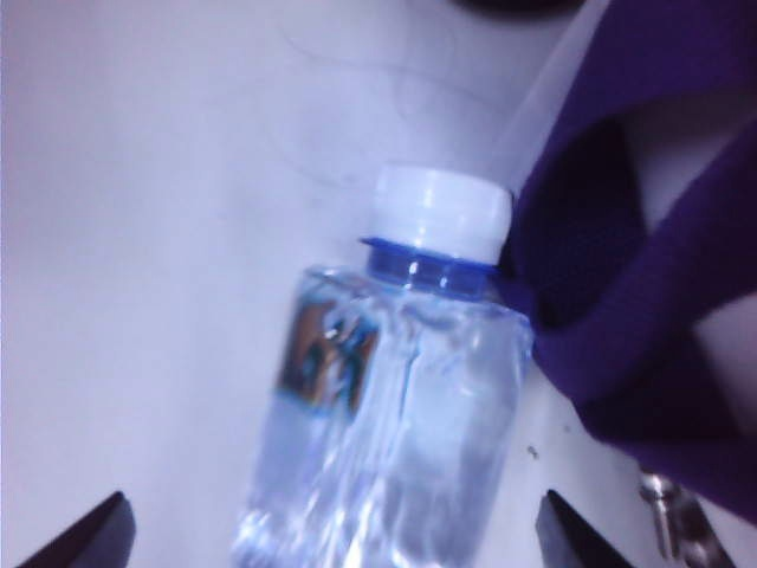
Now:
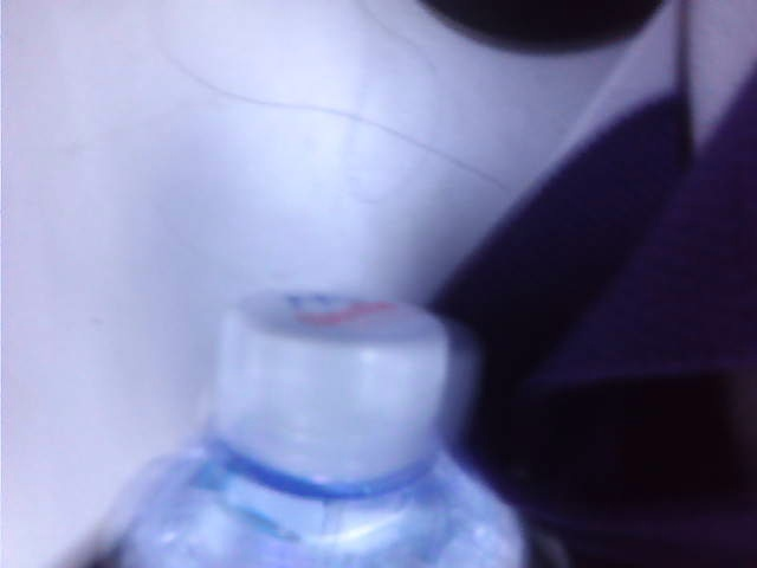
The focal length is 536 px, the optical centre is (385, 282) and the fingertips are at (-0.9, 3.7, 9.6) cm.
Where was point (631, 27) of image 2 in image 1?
[571, 6]
